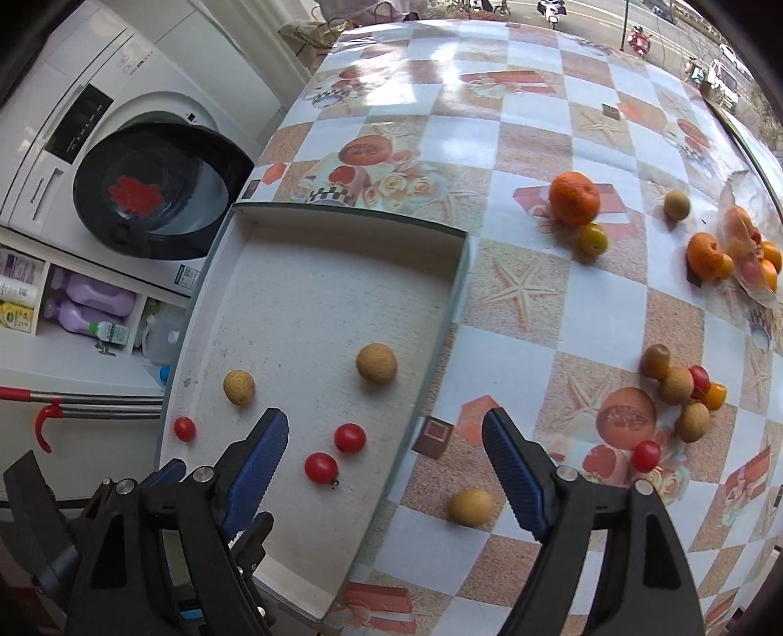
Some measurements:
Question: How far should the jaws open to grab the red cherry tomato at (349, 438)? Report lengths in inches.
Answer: 0.8 inches

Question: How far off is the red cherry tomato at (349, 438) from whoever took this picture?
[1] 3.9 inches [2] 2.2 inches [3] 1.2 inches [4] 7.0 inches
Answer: 4

